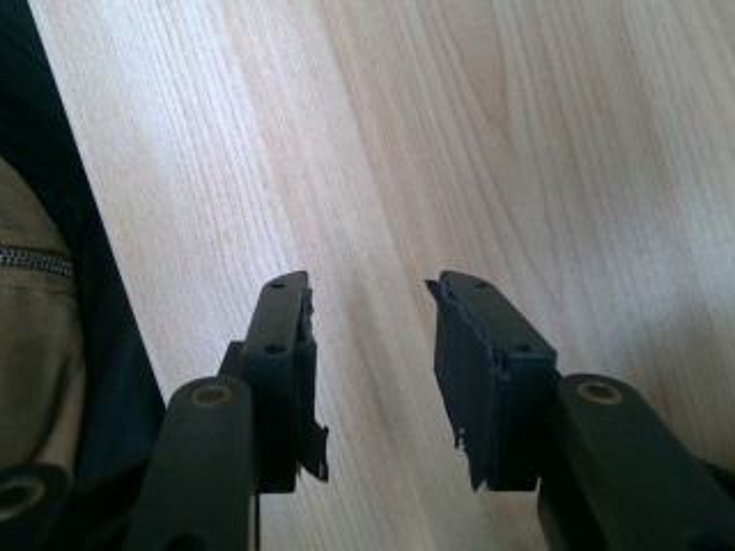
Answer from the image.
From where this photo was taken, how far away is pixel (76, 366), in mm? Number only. 208
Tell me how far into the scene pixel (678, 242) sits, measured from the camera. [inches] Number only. 5.7
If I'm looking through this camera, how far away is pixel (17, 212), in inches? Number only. 7.9
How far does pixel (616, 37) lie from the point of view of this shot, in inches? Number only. 5.6
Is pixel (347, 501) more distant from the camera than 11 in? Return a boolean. false
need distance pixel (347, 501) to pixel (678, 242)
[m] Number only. 0.120
